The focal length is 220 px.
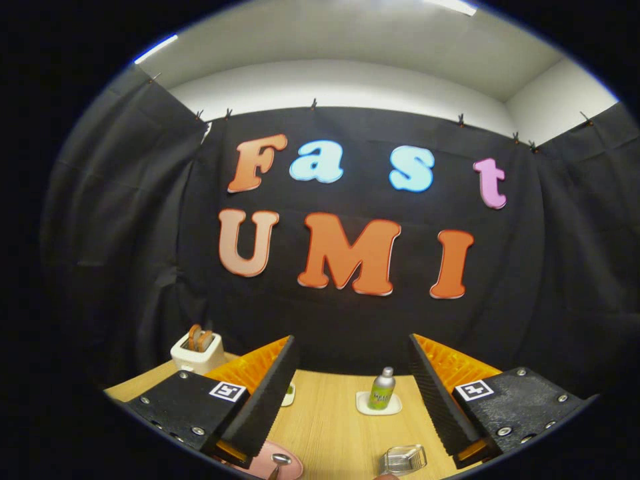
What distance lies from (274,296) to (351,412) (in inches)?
22.92

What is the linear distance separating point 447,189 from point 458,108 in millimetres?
845

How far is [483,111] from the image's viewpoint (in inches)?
36.31

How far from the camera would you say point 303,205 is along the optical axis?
0.881m

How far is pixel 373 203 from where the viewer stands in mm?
825

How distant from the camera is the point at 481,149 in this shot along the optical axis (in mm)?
783

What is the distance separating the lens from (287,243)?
870mm

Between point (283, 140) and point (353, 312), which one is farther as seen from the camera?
point (283, 140)

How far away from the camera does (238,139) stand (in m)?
1.041

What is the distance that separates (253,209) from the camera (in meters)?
0.933

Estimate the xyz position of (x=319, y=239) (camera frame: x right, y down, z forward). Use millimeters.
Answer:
(-2, -2, 836)

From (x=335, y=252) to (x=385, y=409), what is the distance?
0.654 metres

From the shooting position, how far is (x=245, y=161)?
3.260ft

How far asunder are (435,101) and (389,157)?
76.9 centimetres

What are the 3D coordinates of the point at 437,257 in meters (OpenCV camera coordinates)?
(0.446, 0.075, 0.745)

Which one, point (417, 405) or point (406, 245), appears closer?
point (417, 405)
